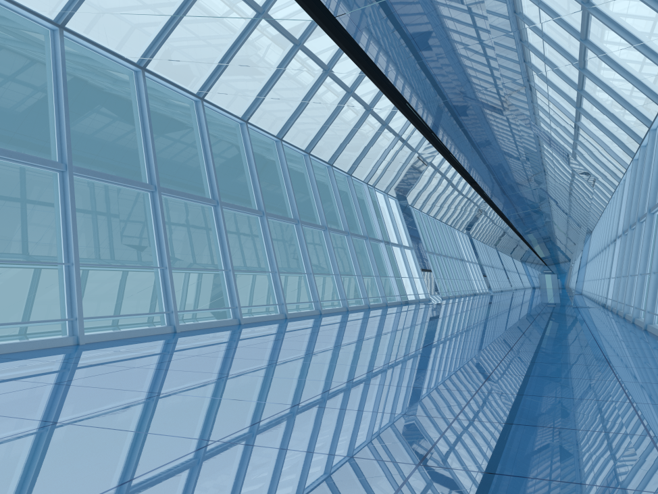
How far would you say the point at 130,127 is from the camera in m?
46.4

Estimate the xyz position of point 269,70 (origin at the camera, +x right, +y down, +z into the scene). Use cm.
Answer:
(-95, -270, 869)

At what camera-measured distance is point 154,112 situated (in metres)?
45.8

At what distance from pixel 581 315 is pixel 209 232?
93.5ft

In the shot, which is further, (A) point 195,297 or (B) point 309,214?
(A) point 195,297

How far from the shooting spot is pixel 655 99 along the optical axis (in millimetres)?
11669

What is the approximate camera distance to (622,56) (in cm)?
884

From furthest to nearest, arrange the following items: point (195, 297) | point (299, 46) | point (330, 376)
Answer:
point (195, 297) → point (299, 46) → point (330, 376)

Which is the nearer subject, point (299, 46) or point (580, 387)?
point (580, 387)

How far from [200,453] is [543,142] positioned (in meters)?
12.6

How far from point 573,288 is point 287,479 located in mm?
39315

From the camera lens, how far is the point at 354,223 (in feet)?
125

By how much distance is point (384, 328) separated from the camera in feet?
34.8

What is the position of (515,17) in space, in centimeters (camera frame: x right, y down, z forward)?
(239, -282, 678)

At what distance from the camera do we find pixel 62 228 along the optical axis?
788 centimetres

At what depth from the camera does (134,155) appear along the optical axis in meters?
45.6

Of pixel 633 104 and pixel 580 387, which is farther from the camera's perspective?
pixel 633 104

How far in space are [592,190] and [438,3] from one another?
19.5 metres

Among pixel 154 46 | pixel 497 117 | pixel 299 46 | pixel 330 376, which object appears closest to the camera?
pixel 330 376

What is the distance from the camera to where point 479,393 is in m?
4.59

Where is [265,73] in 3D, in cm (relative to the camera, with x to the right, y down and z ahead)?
(-104, -272, 894)

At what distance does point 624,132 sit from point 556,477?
1377 centimetres

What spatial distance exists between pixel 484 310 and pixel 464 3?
12.8 metres
